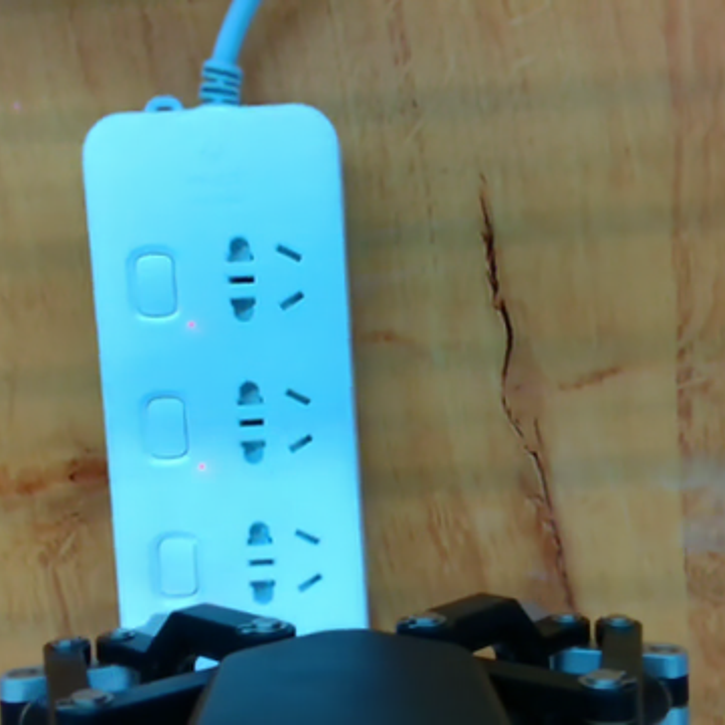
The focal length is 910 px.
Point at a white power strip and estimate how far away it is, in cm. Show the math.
Pixel: (212, 180)
Edges: (102, 373), (351, 358)
Size in the image = √((351 − 102)² + (373 − 358)²) = 249 px
Real size ≈ 7.3 cm
Depth = focal length × real size / size in the image = 910 × 7.3 / 249 = 26.7 cm
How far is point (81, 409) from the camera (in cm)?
29.8
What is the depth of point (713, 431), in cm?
29.7
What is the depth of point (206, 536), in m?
0.271
